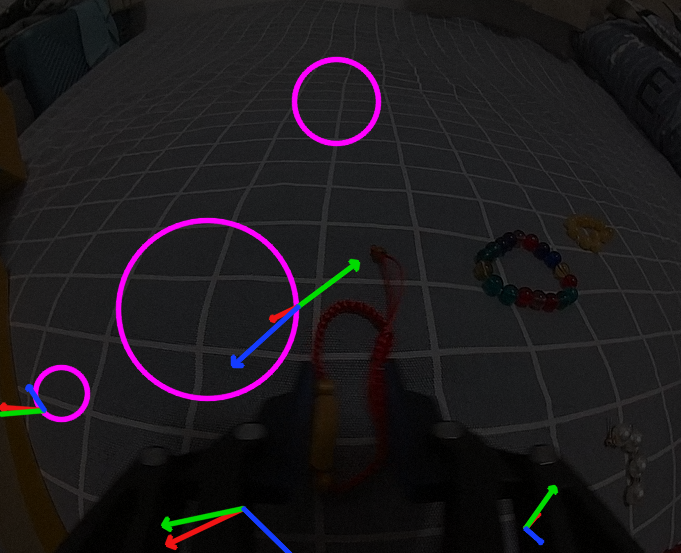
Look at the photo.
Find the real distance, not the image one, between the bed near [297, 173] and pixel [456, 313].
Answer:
0.137 meters
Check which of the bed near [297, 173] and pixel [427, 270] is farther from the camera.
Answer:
That would be the bed near [297, 173].
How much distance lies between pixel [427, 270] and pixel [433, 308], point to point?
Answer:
About 0.023 meters.
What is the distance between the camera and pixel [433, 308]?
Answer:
Pixel [433, 308] sits about 0.141 meters away.
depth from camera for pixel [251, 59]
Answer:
It's about 0.439 meters away.
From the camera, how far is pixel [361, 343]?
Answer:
I'd say 0.128 meters.
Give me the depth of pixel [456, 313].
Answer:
I'd say 0.140 meters.
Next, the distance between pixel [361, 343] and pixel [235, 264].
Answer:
Roughly 0.073 meters in a straight line.
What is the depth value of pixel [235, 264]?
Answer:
Depth: 0.152 meters.
